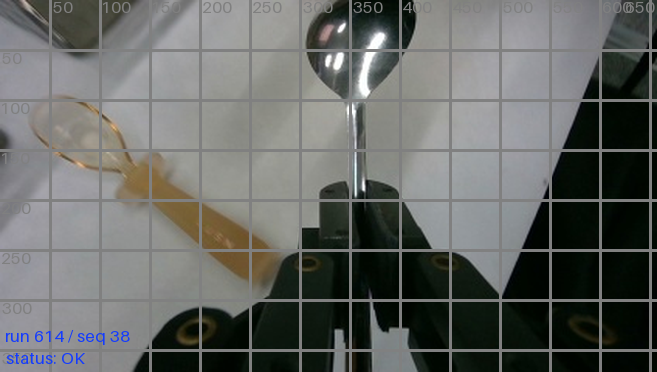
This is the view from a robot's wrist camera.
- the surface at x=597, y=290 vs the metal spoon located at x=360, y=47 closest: The metal spoon located at x=360, y=47.
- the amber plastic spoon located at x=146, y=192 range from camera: 152 mm.
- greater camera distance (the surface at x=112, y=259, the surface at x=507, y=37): The surface at x=507, y=37.
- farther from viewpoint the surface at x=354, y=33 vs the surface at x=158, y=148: The surface at x=158, y=148.
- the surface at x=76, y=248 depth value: 153 mm.
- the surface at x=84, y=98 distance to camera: 173 mm.
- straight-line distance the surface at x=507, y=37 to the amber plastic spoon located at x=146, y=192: 214 mm.
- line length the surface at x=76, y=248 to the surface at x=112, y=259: 17 mm.
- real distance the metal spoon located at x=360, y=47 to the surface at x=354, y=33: 4 mm.
